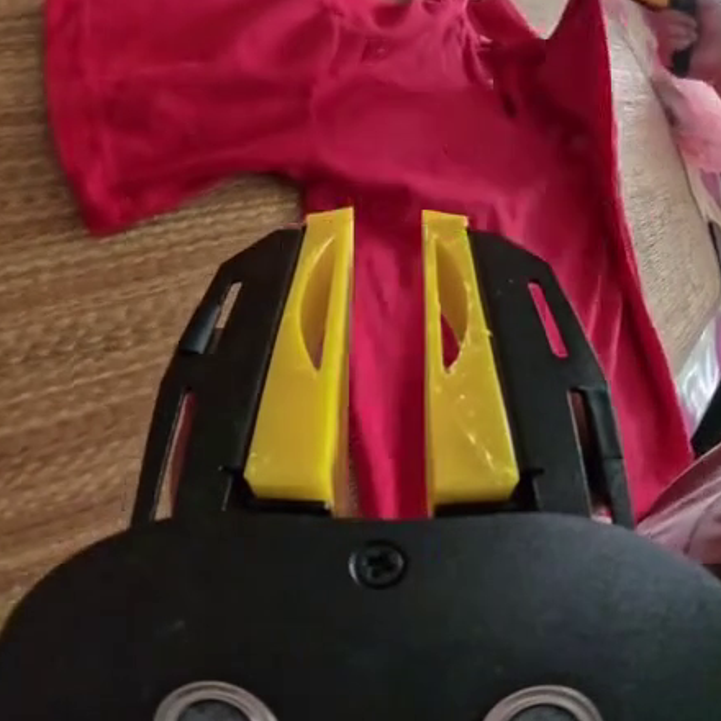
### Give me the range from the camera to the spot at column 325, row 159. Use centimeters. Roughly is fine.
Roughly 33 centimeters from the viewpoint.

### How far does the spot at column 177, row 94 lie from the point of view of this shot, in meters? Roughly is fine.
I'd say 0.27 meters.

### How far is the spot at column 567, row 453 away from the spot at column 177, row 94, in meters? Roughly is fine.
approx 0.32 meters

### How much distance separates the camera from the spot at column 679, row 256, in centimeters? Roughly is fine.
Maybe 83 centimeters.

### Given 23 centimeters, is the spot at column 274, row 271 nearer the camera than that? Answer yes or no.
Yes

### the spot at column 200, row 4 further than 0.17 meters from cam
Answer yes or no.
Yes

